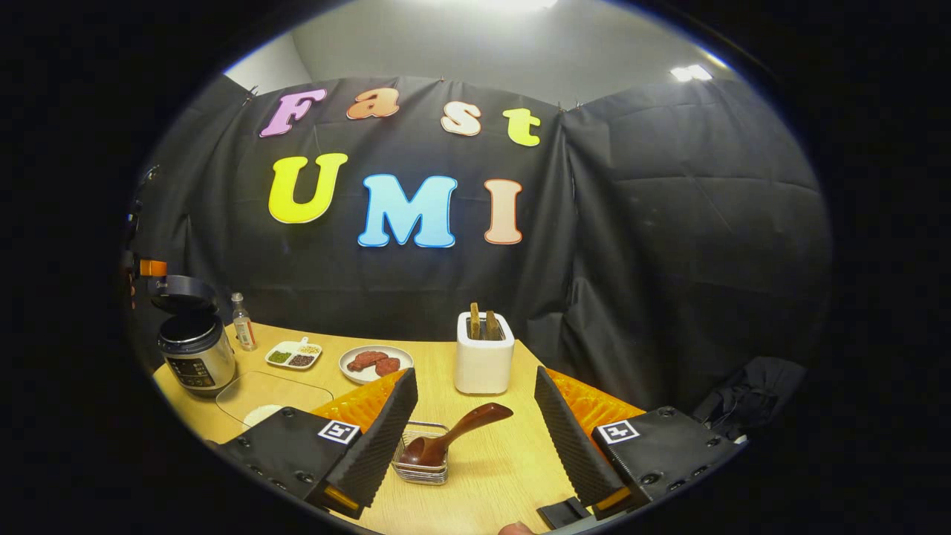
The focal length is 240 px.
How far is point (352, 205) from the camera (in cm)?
75.2
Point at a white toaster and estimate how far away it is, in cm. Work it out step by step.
Location: (483, 362)
Edges: (456, 352), (512, 355)
Span in the image = √((512 − 456)² + (355 − 352)²) = 56 px
True span ≈ 11.3 cm
Distance from the camera = focal length × true span / span in the image = 240 × 11.3 / 56 = 48.4 cm
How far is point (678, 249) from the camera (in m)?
0.54
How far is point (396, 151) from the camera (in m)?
0.78
